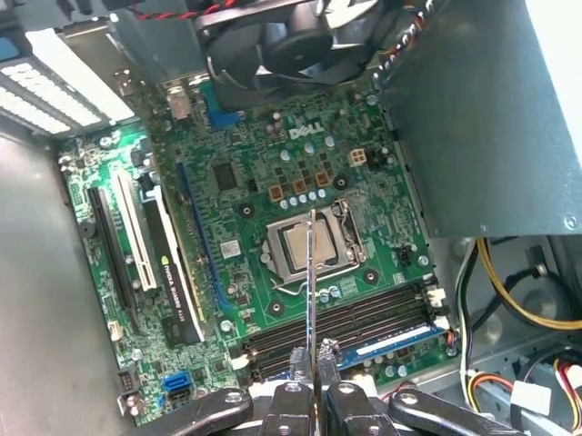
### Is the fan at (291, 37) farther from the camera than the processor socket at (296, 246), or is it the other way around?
It's the processor socket.

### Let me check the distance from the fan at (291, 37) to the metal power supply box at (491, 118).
Looks like 10.9 centimetres.

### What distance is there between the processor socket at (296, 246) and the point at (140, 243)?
I get 11.1 centimetres.

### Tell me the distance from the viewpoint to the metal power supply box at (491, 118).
It's roughly 18.4 centimetres from the lens.

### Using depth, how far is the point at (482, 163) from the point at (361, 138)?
Just about 10.3 centimetres.

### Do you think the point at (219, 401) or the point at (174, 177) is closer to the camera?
The point at (219, 401), I think.

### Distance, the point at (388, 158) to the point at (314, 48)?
I get 11.9 centimetres.

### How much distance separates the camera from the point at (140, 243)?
The depth is 25.0 centimetres.

